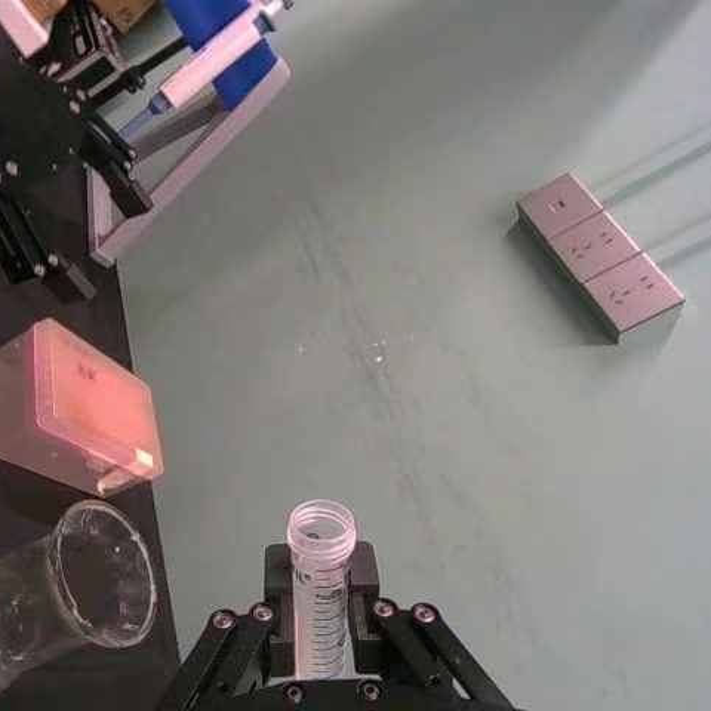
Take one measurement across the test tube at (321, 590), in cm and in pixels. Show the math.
Real size ≈ 1.3 cm
Opposite edges: (294, 590), (347, 590)
Size in the image = 347 − 294 = 53 px
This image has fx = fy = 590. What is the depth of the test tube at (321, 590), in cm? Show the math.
Distance from the camera = focal length × real size / size in the image = 590 × 1.3 / 53 = 14.5 cm
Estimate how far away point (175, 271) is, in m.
1.113
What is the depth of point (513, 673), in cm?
63.2
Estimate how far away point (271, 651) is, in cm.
13.0
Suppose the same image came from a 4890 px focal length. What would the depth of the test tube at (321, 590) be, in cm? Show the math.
Distance from the camera = focal length × real size / size in the image = 4890 × 1.3 / 53 = 119.9 cm
